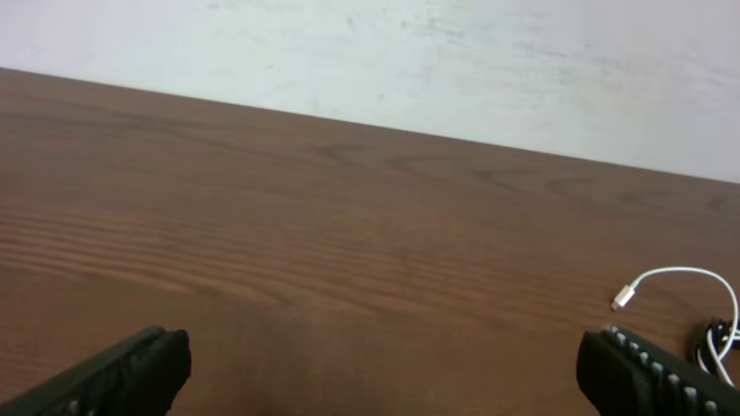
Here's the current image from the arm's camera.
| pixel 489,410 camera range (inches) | 10.6 |
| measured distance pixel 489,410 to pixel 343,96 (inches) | 16.8 |
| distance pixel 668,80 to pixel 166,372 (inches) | 26.5 |
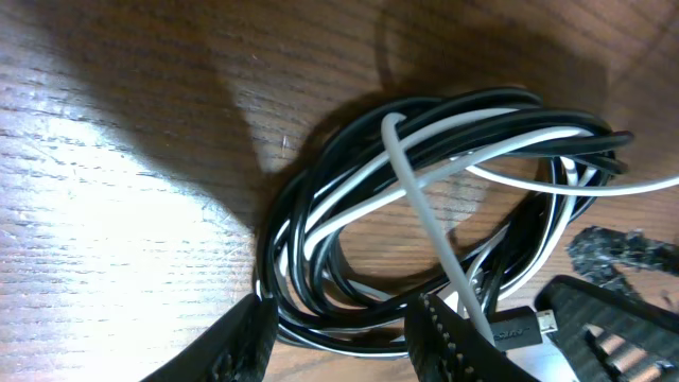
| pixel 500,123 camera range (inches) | 3.5 |
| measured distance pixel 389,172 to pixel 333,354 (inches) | 4.9 |
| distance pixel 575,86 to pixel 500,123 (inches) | 1.8 |
